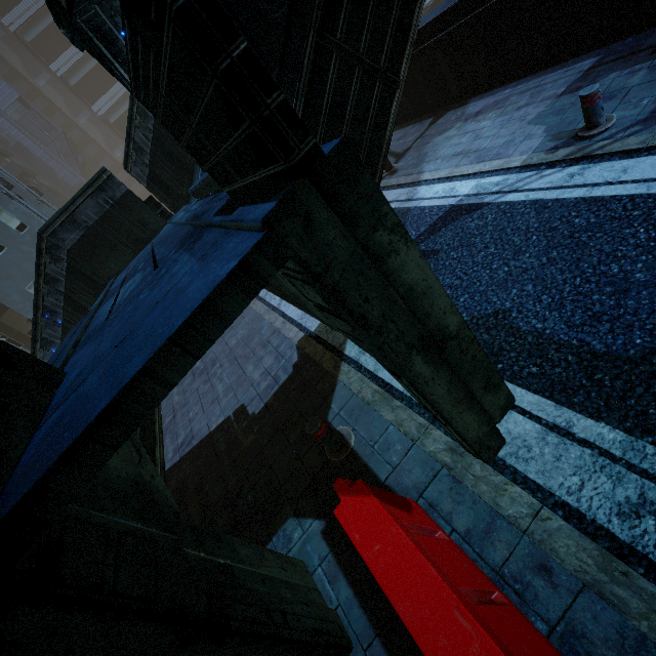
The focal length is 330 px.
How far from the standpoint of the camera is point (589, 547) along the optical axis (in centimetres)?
232

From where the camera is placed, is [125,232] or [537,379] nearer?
[537,379]

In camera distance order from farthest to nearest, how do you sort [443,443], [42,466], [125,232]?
[125,232] → [443,443] → [42,466]

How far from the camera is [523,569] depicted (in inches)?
96.3

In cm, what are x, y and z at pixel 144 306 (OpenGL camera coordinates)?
(-75, 9, -134)

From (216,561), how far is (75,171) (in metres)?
61.7

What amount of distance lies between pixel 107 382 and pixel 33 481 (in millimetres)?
262

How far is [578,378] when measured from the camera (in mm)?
3037

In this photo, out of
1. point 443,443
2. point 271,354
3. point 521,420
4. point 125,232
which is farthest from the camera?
point 271,354

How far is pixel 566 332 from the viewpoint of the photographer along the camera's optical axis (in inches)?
133

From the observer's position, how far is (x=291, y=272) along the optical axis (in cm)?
106

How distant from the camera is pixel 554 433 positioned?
114 inches

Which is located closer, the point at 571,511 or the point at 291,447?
the point at 571,511

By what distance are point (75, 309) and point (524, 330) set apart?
6.31m

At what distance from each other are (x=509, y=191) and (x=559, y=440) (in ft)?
13.7

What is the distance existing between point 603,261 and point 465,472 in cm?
273

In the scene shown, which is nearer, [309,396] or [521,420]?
[521,420]

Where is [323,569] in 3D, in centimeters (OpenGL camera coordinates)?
(-5, -250, -340)

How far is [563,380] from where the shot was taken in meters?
3.11

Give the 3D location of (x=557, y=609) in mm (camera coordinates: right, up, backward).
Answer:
(1550, -1903, -2219)

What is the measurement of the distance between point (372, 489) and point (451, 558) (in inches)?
28.2

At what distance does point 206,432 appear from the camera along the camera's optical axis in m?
6.64

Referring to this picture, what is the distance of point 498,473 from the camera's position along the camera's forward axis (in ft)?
9.72
